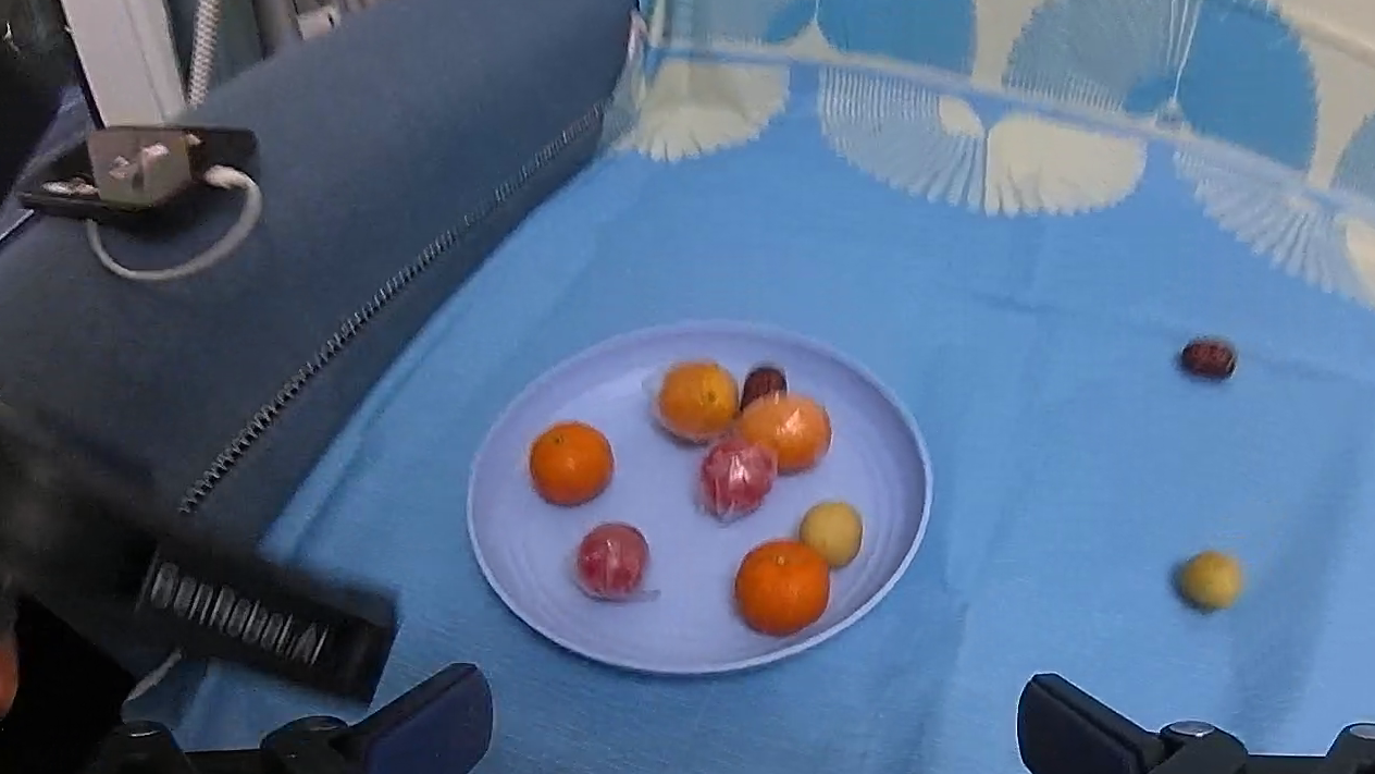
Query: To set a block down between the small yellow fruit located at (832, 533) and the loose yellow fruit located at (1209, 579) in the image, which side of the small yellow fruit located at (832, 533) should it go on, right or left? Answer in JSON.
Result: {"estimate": "right"}
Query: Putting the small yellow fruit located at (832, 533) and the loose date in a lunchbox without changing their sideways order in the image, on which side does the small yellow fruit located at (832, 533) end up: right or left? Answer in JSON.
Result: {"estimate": "left"}
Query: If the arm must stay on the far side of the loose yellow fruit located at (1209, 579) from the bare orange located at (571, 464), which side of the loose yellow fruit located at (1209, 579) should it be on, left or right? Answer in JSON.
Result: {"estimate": "right"}
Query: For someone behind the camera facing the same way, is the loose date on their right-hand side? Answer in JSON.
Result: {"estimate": "yes"}
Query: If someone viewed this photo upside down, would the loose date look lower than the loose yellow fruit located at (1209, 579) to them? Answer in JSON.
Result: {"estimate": "yes"}
